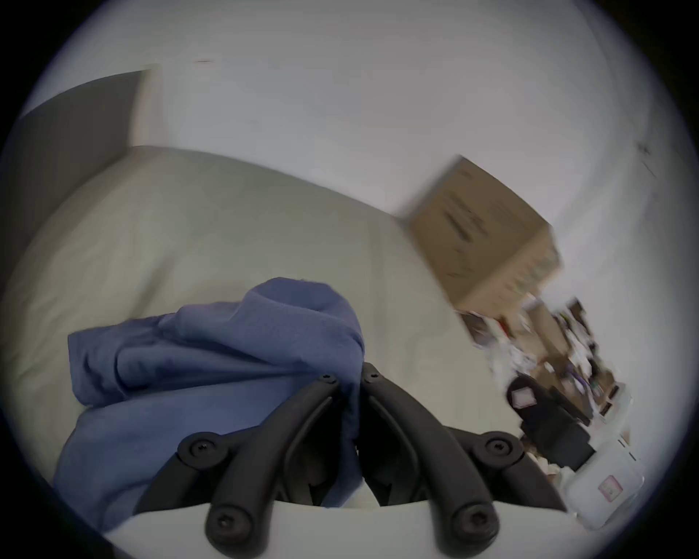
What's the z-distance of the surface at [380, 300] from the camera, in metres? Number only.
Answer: 0.563
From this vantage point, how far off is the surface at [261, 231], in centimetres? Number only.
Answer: 51.0
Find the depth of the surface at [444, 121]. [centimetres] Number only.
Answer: 69.9
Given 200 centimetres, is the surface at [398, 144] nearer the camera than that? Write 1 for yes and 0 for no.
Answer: 1
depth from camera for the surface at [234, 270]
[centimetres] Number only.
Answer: 39.2
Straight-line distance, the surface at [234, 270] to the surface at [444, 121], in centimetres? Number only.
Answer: 102.4
